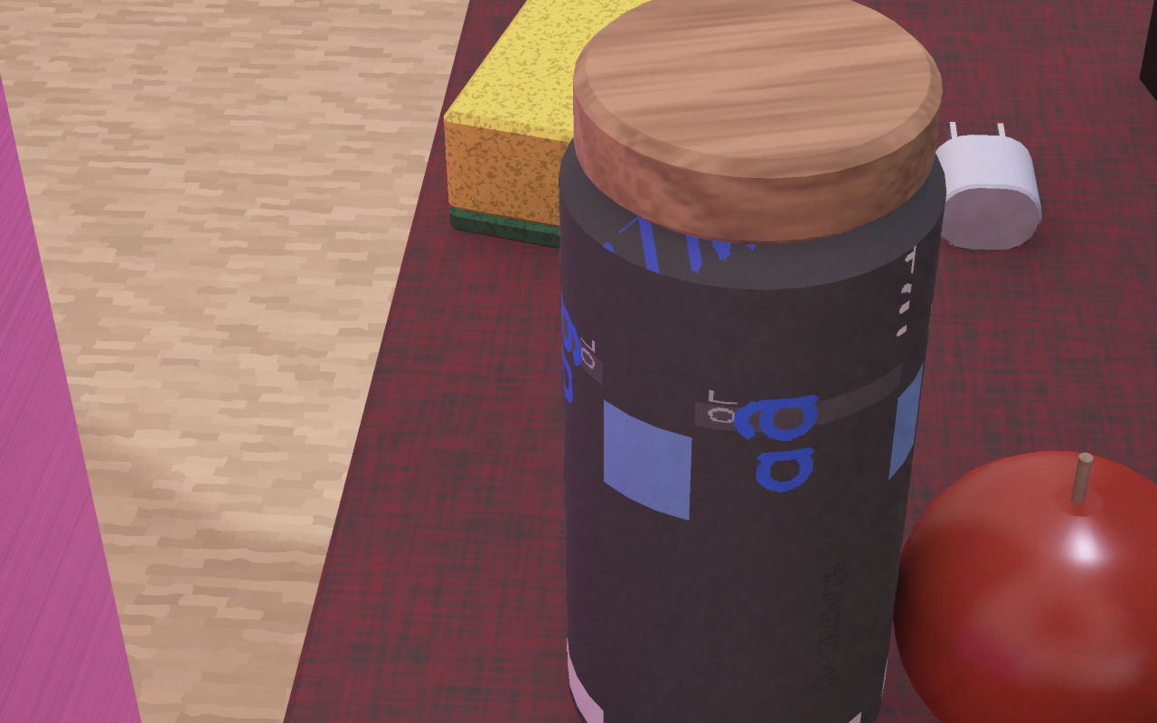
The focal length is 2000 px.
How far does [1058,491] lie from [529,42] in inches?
8.79

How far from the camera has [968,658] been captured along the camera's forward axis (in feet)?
1.16

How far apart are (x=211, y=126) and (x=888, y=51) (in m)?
1.95

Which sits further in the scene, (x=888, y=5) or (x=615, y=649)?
(x=888, y=5)

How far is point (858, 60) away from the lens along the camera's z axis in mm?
308

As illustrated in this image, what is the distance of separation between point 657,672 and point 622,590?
0.058 feet

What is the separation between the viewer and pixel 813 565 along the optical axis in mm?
334

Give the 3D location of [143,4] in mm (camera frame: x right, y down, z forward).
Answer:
(-526, -432, 2418)

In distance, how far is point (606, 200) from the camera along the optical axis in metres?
0.31

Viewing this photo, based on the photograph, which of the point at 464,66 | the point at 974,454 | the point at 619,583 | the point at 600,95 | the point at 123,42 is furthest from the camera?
the point at 123,42

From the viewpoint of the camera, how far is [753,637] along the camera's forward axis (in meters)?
0.34

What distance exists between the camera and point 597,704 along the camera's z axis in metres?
0.37

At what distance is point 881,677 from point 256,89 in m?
1.96

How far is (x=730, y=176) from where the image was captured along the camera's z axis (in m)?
0.29

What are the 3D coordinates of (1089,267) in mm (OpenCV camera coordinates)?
(129, -24, 506)

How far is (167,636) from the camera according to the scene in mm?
1597

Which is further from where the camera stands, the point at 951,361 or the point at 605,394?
the point at 951,361

